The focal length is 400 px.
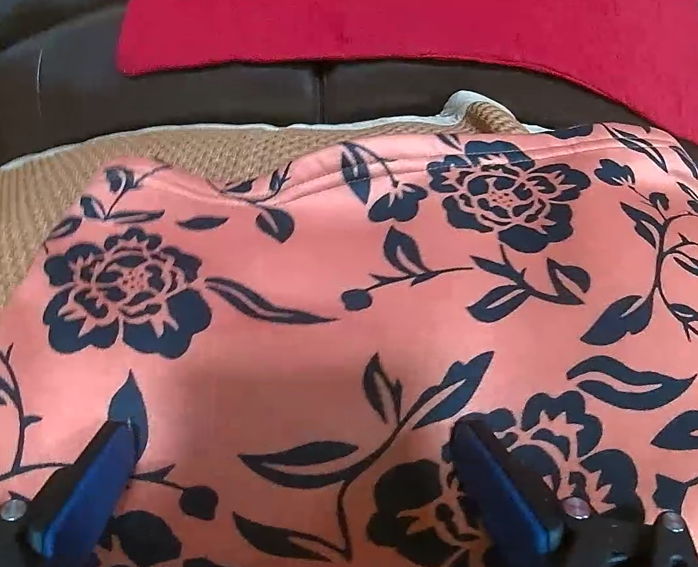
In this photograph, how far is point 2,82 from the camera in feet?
1.17

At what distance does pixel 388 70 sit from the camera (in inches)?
16.85

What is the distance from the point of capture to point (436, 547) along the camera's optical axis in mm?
98

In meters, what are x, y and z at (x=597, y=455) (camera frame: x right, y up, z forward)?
(0.092, -0.058, 0.114)

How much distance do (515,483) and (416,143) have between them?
20.1cm

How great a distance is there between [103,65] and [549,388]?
556 mm

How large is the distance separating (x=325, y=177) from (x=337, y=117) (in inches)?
10.54

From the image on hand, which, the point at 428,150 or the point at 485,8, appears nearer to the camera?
the point at 428,150

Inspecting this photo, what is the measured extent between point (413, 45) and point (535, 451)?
444 millimetres

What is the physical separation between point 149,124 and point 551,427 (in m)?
0.50

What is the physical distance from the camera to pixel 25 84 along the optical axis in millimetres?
371

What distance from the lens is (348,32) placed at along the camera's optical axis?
1.321 ft

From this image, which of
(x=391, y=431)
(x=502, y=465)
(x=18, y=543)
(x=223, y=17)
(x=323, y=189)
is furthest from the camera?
(x=223, y=17)

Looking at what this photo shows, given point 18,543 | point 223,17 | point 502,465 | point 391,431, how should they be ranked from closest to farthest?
point 18,543
point 502,465
point 391,431
point 223,17

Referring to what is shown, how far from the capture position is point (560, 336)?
15.1 cm

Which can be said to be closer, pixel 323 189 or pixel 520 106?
pixel 323 189

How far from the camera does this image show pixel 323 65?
16.75 inches

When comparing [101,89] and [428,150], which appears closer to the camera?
[428,150]

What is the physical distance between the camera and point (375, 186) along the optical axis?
223 millimetres

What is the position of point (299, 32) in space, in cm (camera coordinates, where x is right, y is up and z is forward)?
(-4.6, 29.5, 39.8)

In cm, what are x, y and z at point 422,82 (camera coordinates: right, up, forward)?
(9.5, 24.1, 43.3)

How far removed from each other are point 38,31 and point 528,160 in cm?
63.4

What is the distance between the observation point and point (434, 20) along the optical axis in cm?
39.9
